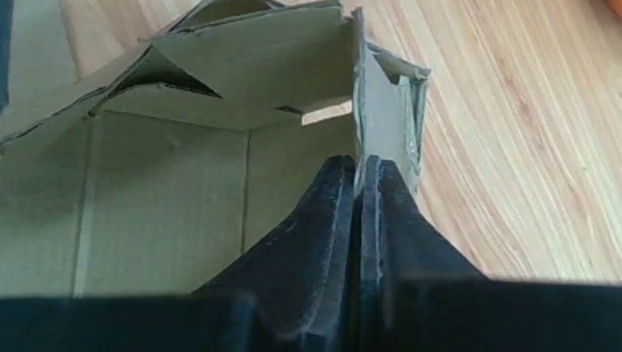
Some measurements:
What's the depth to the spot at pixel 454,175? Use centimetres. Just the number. 32.0
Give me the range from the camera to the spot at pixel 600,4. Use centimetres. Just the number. 40.3
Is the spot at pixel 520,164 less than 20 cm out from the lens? No.
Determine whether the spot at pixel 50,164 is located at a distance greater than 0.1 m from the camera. Yes.
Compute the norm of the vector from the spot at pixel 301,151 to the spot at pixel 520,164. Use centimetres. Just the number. 13.5
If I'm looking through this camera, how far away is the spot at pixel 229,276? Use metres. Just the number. 0.087
